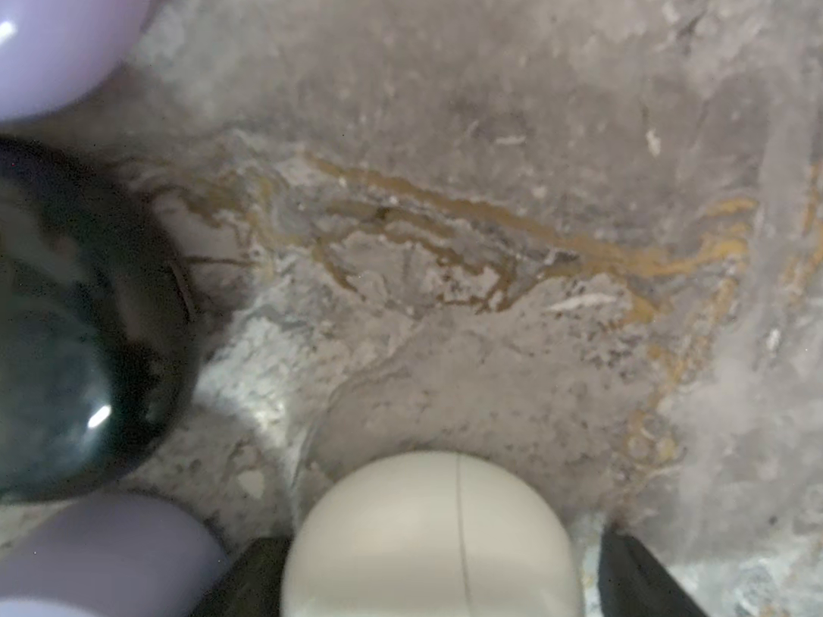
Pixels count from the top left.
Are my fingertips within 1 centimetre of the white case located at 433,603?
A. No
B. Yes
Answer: A
